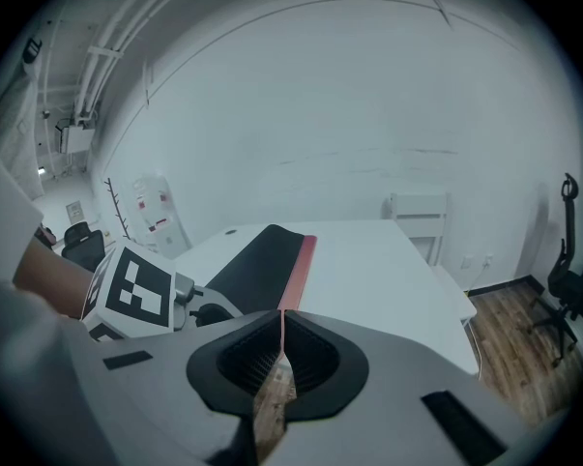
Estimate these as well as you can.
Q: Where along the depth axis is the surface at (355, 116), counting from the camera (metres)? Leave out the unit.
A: 0.579
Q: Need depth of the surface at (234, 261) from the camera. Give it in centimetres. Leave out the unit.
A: 45.3
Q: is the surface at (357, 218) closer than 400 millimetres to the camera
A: no
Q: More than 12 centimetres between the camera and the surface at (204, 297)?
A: yes
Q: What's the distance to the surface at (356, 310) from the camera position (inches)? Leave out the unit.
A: 8.9
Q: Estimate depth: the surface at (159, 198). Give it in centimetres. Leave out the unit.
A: 99.2
